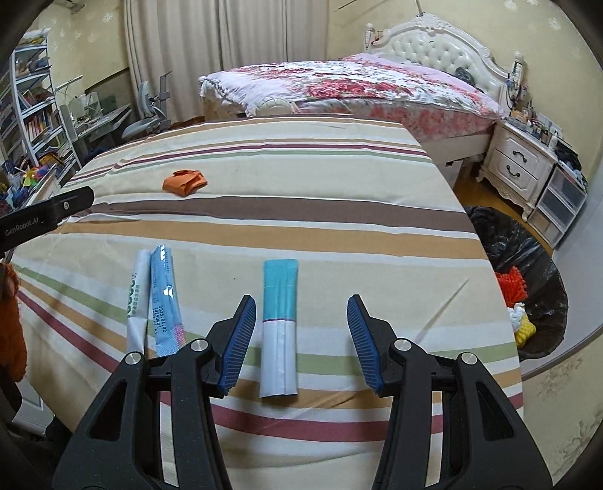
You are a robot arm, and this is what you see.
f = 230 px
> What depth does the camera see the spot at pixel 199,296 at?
15.0 centimeters.
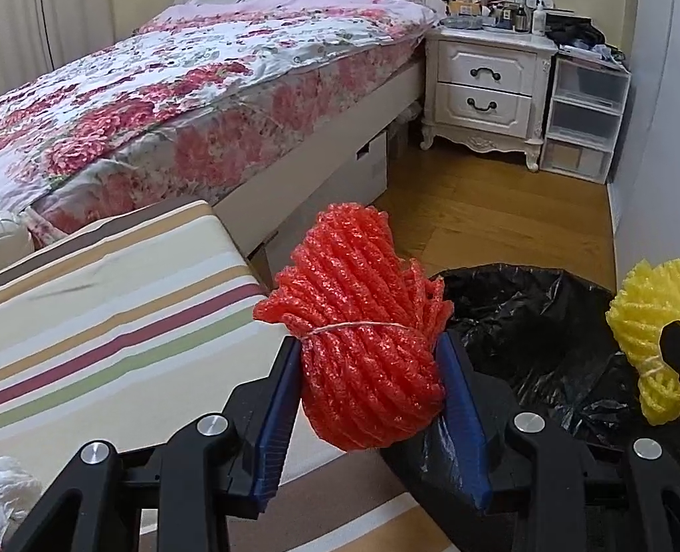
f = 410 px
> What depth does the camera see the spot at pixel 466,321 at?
33.7 centimeters.
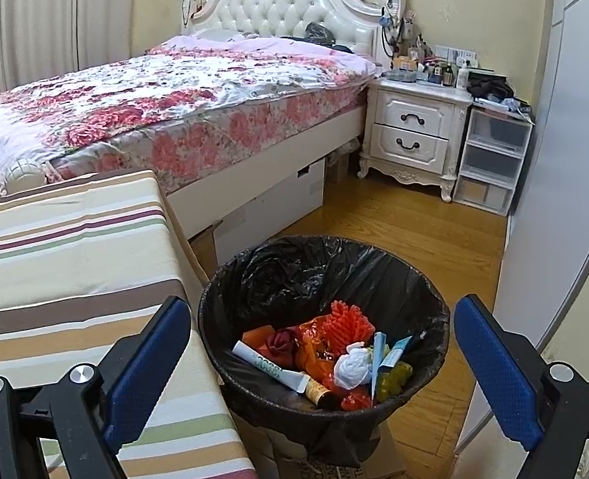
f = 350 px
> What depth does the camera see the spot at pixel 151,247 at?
33.8 centimeters.
